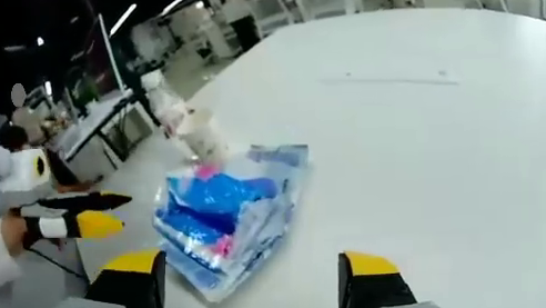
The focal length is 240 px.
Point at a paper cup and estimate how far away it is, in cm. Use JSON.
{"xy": [196, 130], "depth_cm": 34.2}
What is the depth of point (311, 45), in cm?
68.7
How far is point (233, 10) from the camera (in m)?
2.941
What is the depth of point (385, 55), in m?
0.442
